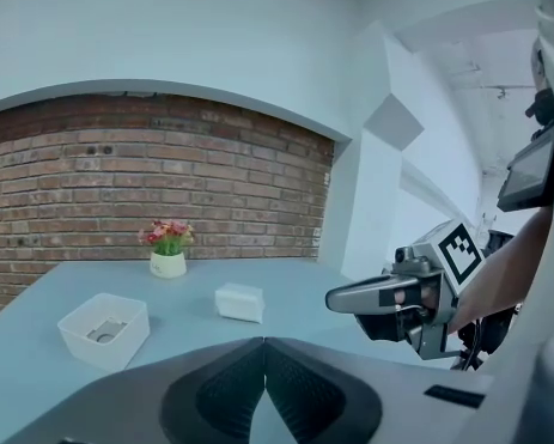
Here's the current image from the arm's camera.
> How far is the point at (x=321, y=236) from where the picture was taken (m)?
1.04 m
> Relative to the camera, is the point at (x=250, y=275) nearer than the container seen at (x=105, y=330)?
no
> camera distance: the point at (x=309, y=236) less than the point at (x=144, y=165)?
no
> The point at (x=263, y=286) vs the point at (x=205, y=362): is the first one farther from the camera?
yes
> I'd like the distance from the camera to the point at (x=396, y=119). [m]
0.80 m
